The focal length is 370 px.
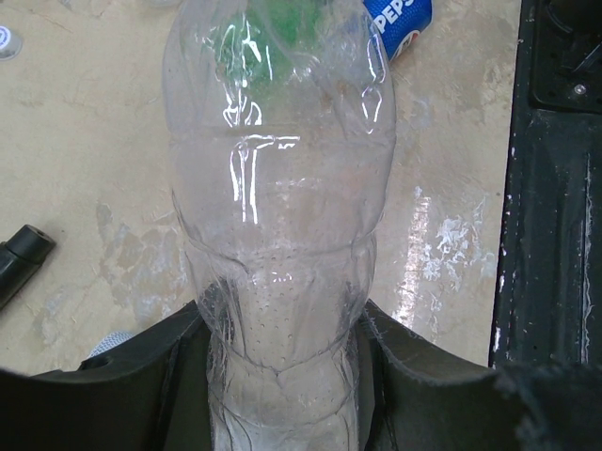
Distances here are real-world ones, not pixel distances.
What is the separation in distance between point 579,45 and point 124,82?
1.374ft

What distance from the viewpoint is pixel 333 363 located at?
0.084 meters

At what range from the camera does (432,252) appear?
29.5 cm

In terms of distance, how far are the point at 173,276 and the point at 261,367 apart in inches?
9.37

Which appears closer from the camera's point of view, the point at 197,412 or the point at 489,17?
the point at 197,412

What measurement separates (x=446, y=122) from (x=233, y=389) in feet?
1.005

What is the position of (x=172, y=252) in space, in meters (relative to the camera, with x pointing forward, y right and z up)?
(0.301, -0.111, -0.020)

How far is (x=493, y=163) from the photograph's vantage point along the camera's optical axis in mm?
312

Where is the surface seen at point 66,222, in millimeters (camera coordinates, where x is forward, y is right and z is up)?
(311, -206, 5)

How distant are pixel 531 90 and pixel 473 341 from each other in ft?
0.738

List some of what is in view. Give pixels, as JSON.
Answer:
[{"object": "clear bottle", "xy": [283, 188]}]

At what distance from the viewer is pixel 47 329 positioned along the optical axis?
0.289 m

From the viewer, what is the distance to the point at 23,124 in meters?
0.336

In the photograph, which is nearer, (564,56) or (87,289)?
(87,289)

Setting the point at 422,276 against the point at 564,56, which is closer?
the point at 422,276

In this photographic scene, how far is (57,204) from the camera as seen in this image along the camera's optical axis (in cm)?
31.5

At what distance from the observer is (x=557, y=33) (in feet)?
1.090

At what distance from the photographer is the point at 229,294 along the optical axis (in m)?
0.078
